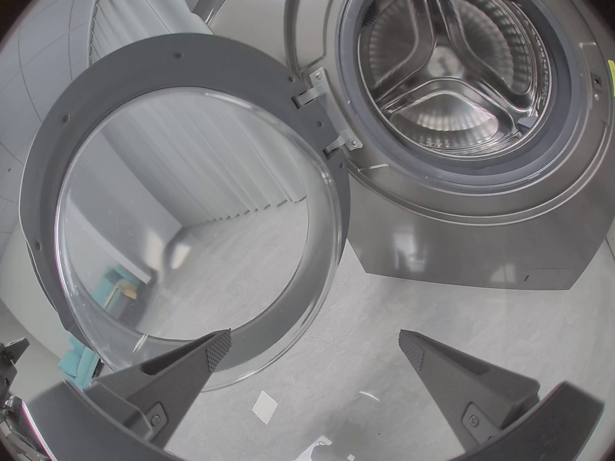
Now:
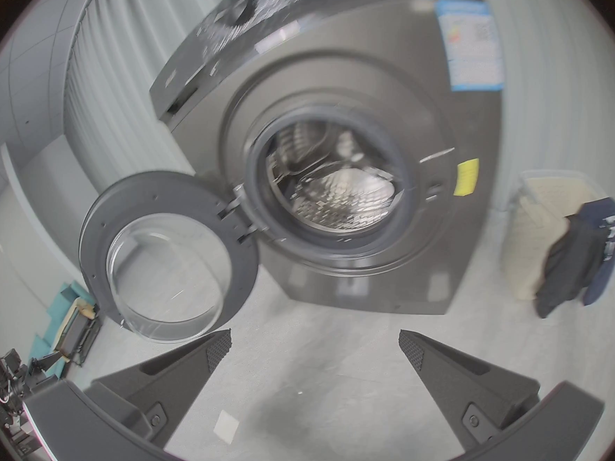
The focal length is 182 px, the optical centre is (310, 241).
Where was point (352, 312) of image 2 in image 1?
[455, 290]
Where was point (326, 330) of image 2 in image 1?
[421, 315]
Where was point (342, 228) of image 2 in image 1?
[466, 154]
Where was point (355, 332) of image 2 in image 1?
[463, 317]
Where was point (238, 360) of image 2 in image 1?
[296, 353]
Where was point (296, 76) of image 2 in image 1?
out of view
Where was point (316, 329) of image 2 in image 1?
[406, 313]
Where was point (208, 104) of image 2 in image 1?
out of view
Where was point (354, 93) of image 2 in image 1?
out of view
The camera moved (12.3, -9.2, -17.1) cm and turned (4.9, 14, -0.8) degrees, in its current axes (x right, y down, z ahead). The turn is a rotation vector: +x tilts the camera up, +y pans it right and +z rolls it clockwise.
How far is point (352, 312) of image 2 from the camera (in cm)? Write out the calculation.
Same point in image 1: (455, 290)
Lens distortion: too large to triangulate
Depth by eye: about 63.0 cm
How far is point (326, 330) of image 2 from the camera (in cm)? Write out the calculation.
Same point in image 1: (421, 315)
Lens distortion: too large to triangulate
Depth by eye: about 61.6 cm
